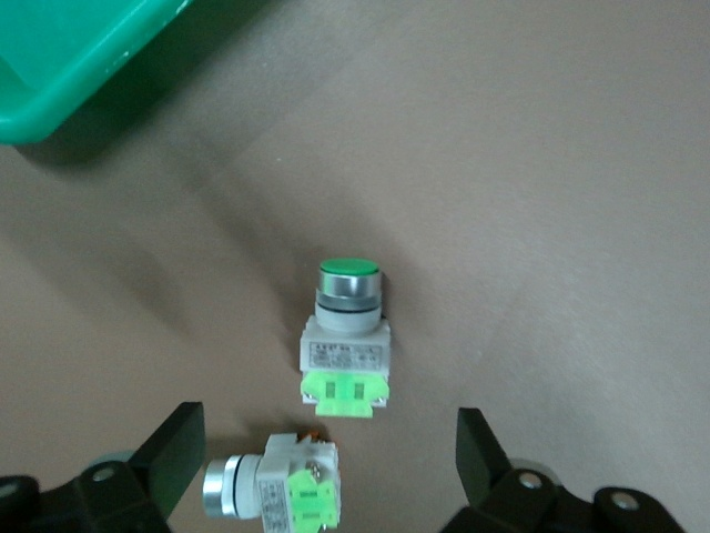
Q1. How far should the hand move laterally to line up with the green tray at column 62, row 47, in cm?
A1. To line the gripper up with the green tray at column 62, row 47, it needs to move 10.7 centimeters to the left.

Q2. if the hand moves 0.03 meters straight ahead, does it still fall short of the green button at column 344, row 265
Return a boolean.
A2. False

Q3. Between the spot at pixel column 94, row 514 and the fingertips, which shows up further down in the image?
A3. The spot at pixel column 94, row 514 is further down in the image.

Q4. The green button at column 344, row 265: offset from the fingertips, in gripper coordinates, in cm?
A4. The hand-frame displacement from the fingertips to the green button at column 344, row 265 is 0.5 centimeters to the right, 6.3 centimeters up and 1.8 centimeters forward.

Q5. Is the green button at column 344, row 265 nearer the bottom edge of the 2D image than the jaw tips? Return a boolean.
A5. False.

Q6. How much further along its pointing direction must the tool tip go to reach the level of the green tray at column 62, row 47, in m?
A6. Depth-wise, along the approach, the green tray at column 62, row 47 lies in front of the fingers by 0.018 meters.

